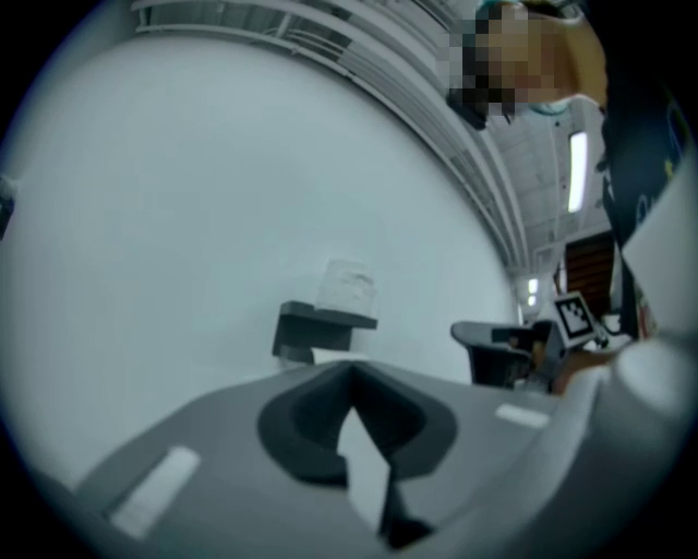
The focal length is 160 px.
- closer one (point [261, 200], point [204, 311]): point [204, 311]
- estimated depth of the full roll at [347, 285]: 281 mm
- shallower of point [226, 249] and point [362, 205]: point [226, 249]
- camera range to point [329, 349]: 326 mm
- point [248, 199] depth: 302 mm
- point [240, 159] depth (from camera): 302 mm
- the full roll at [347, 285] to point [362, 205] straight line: 329 mm
